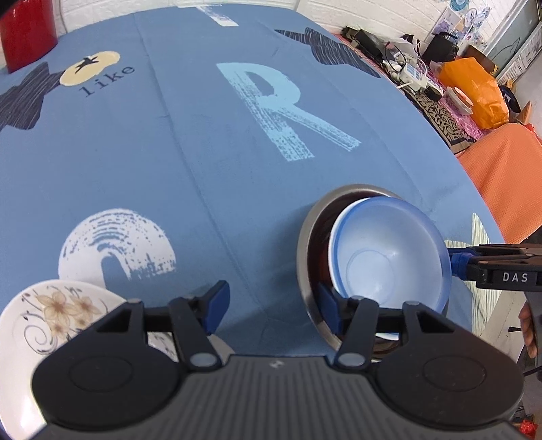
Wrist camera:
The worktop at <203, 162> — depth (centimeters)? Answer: roughly 22.2cm
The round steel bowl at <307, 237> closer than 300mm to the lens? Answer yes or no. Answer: yes
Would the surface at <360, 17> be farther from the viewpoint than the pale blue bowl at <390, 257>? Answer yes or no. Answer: yes
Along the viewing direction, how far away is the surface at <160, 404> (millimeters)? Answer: roughly 40mm
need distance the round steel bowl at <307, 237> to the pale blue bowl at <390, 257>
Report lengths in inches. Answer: roughly 3.0in
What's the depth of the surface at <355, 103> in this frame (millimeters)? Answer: roughly 348mm
